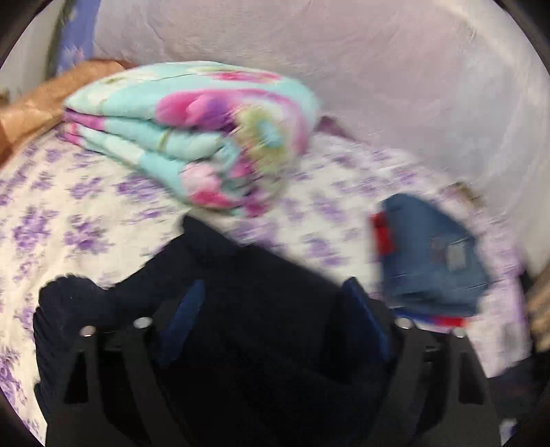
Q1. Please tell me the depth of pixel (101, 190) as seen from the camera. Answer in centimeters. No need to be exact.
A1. I'd estimate 18cm.

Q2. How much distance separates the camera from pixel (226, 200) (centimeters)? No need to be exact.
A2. I'd say 22cm.

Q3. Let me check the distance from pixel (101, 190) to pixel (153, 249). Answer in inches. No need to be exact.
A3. 4in

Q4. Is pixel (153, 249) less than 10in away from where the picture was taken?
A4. Yes

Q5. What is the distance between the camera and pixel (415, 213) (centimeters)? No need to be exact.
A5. It's roughly 25cm from the lens.

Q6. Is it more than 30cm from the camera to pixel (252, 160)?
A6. No

